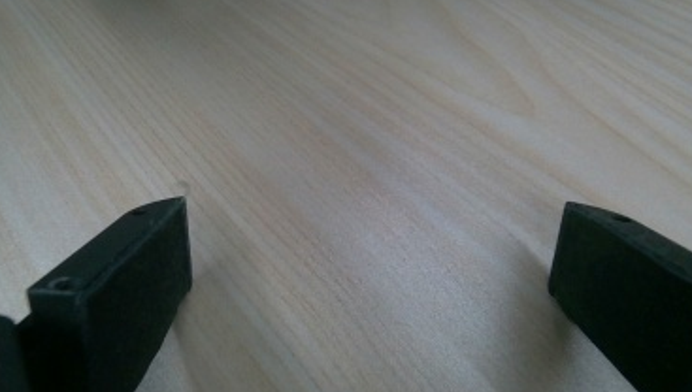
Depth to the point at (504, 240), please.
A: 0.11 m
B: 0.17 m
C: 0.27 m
A: 0.11 m
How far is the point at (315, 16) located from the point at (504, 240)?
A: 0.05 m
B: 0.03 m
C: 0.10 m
C: 0.10 m
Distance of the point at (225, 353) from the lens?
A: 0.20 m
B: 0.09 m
B: 0.09 m
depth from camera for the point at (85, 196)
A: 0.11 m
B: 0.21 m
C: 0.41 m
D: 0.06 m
A: 0.11 m
